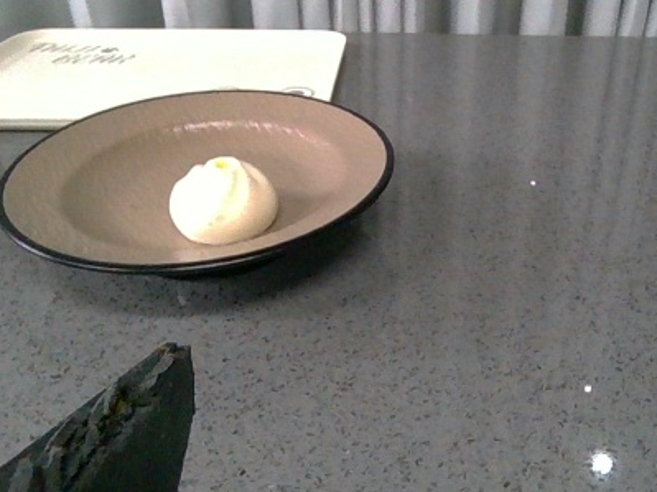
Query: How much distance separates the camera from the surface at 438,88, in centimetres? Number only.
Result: 62.7
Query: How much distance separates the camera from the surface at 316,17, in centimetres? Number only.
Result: 77.8
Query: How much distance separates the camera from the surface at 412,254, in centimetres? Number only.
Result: 38.8
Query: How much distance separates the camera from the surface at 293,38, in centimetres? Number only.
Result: 75.4
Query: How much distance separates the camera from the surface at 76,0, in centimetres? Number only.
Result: 81.6
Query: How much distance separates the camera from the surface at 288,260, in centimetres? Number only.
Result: 38.9
